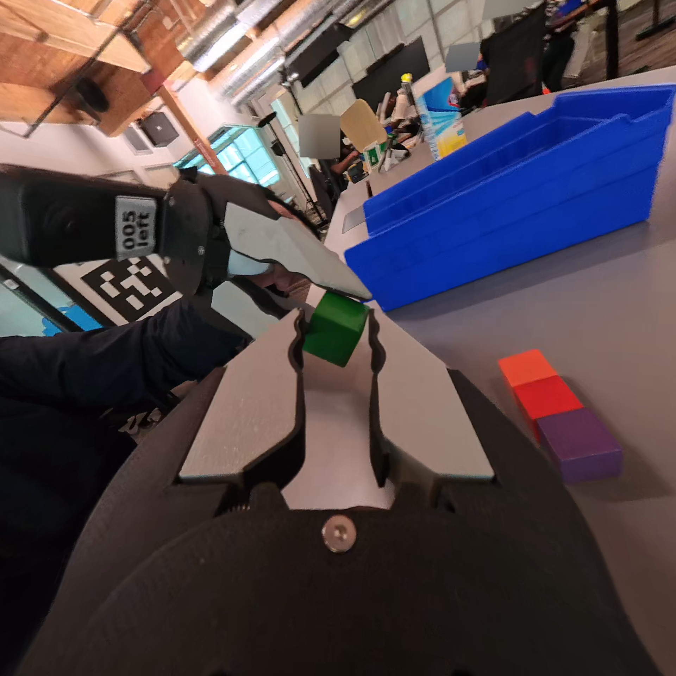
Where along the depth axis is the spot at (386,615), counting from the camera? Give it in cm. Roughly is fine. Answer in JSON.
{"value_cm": 4}
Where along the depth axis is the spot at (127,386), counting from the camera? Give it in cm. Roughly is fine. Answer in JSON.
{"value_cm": 40}
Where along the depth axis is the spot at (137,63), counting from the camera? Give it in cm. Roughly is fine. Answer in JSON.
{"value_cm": 363}
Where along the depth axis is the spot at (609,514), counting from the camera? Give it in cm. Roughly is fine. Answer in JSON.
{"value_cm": 13}
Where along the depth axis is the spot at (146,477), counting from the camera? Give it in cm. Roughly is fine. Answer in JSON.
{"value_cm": 6}
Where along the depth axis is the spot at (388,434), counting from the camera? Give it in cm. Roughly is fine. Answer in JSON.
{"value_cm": 7}
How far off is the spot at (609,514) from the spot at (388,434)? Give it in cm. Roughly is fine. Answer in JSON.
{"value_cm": 14}
